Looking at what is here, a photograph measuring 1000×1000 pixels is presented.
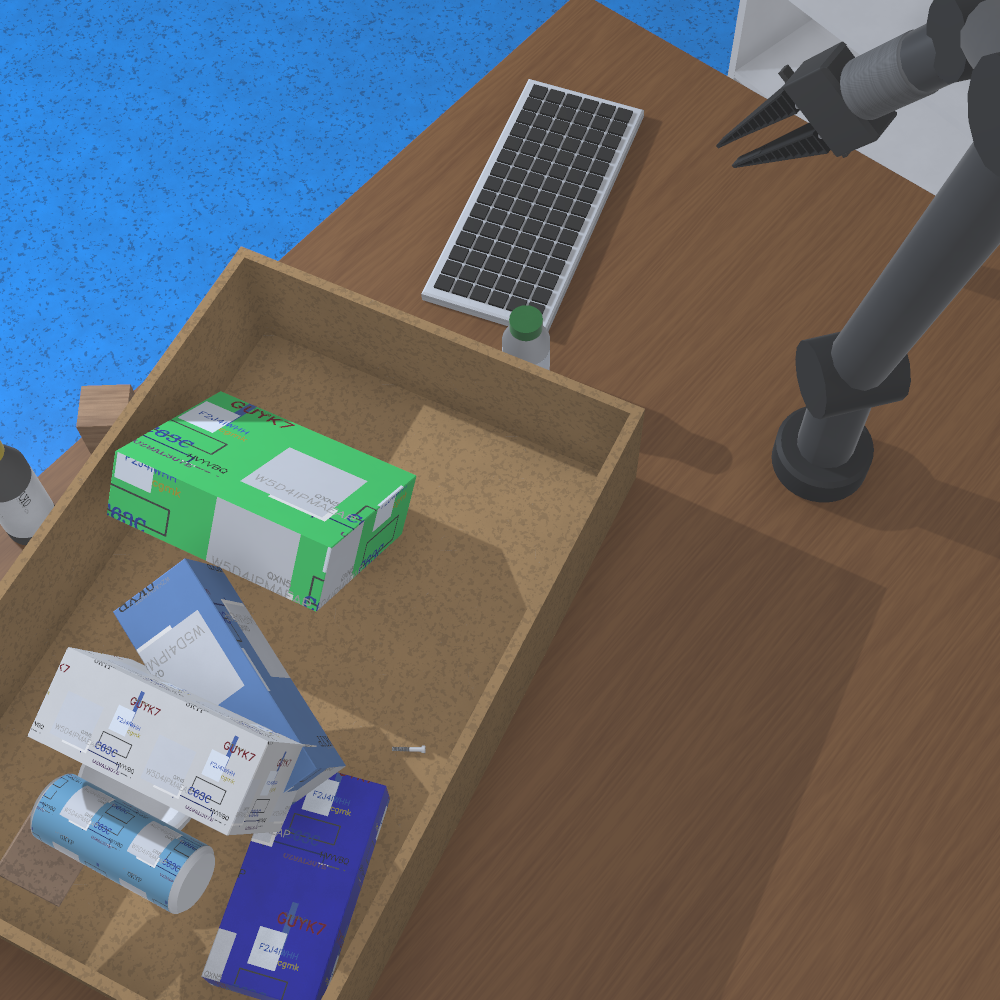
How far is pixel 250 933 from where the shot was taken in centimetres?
109.3

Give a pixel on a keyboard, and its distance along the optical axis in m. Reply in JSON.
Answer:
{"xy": [534, 205], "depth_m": 1.449}

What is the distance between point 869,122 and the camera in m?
1.21

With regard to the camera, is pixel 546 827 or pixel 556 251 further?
pixel 556 251

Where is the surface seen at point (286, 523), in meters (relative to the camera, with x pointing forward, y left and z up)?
(1.140, 0.170, -0.019)

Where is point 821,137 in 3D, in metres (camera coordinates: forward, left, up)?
(1.254, -0.281, 0.317)

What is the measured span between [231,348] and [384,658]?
0.34 metres

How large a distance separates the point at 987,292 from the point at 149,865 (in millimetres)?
947

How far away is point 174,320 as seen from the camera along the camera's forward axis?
2.54m

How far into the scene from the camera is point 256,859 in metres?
1.12

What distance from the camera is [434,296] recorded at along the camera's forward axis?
55.27 inches

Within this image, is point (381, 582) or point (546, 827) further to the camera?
point (381, 582)

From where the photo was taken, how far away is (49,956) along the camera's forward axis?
1012mm

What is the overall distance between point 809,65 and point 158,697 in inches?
29.50

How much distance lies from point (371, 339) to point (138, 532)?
0.28 meters

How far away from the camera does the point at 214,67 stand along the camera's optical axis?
282.8 cm

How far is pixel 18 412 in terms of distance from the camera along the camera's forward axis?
8.073ft

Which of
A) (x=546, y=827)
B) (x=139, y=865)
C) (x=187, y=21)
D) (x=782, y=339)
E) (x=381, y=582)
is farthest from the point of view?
(x=187, y=21)
